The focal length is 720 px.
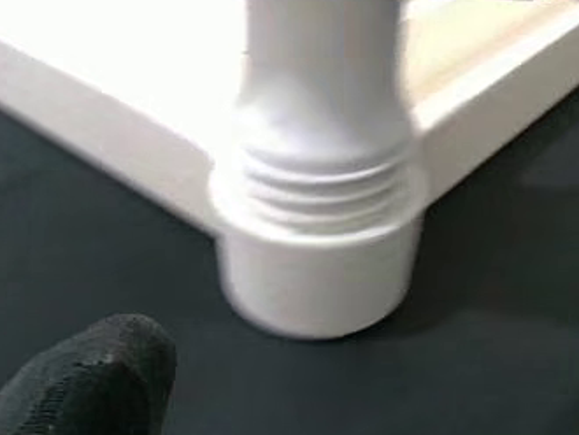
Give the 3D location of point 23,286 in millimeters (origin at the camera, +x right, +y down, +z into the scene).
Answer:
(-81, 22, 225)

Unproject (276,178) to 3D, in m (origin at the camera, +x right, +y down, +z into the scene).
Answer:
(-0.003, -0.009, 0.175)

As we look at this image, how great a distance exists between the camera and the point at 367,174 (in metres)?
0.173

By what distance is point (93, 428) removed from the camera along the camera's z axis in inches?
3.01

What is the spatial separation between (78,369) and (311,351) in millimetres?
122

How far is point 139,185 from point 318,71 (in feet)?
0.393

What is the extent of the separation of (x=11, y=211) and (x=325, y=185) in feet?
0.447

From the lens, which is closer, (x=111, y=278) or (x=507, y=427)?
(x=507, y=427)

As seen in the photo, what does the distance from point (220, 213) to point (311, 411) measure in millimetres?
58

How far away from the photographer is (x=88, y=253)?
9.26 inches

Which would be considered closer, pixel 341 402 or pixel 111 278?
pixel 341 402

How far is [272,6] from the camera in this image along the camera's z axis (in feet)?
0.506

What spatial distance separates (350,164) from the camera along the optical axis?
171 millimetres

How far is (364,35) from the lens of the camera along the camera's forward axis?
0.156 meters

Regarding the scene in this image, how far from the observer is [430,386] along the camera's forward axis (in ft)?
0.608

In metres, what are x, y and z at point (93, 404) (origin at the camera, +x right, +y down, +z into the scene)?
(-0.021, 0.020, 0.077)

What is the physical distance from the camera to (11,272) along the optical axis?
230 millimetres

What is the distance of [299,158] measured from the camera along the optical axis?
171 mm

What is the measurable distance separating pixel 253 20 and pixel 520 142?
0.527 ft

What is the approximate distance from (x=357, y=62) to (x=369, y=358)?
8.1 centimetres
